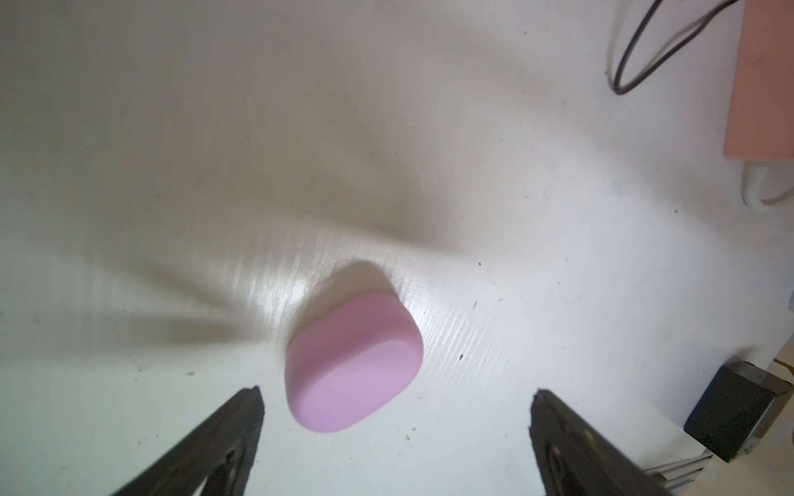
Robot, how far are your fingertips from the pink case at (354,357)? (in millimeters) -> About 22 mm.
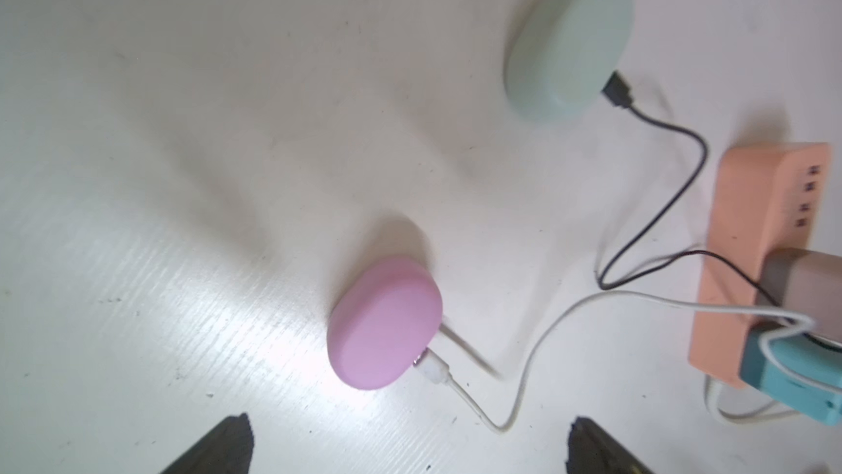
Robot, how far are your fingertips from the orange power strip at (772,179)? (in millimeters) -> About 255 mm.
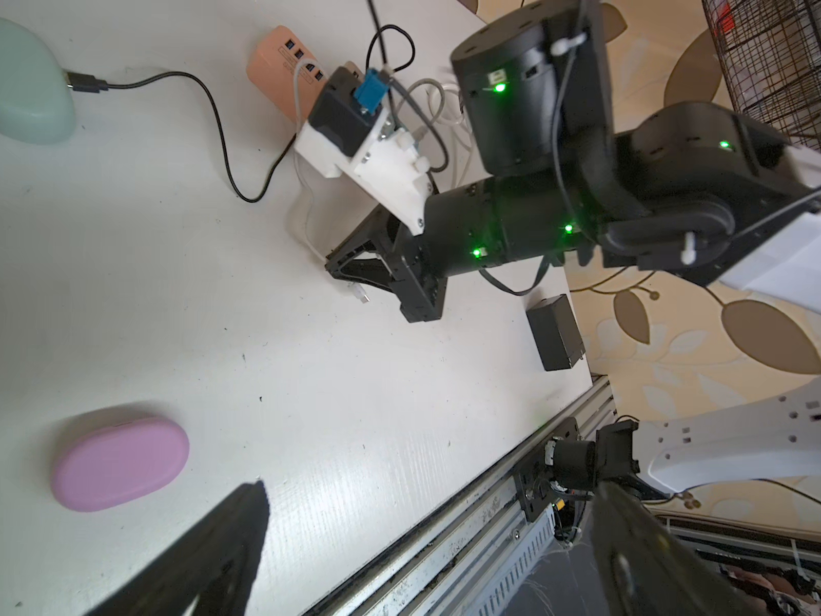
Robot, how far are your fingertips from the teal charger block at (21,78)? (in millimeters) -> About 306 mm.
